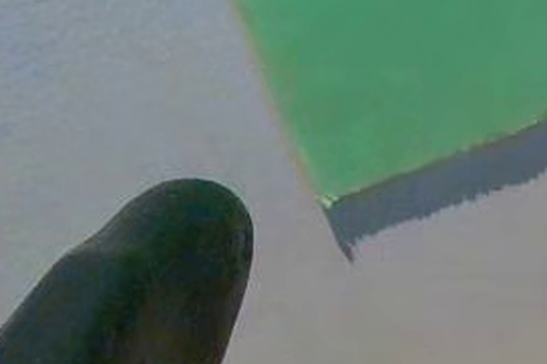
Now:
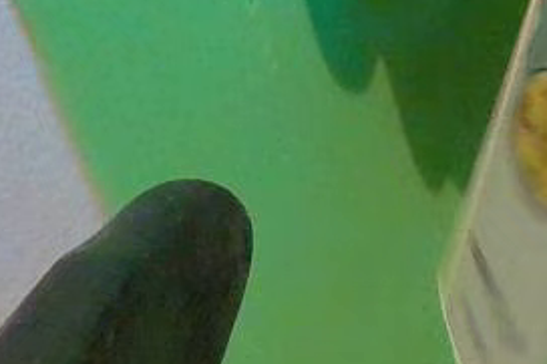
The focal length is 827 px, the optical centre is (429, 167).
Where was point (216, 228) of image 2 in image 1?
on the gripper
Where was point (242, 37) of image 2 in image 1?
out of view
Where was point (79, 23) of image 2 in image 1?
out of view
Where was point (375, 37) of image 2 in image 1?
out of view
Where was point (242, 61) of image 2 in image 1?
out of view
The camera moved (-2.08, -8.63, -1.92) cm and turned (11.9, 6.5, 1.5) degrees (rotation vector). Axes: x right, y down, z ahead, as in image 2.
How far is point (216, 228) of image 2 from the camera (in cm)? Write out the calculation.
Same point in image 1: it moves with the camera, so can't triangulate
Depth by eye: about 9.3 cm
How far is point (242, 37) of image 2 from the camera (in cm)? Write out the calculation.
Same point in image 1: out of view, so can't triangulate
Depth by eye: about 20.0 cm
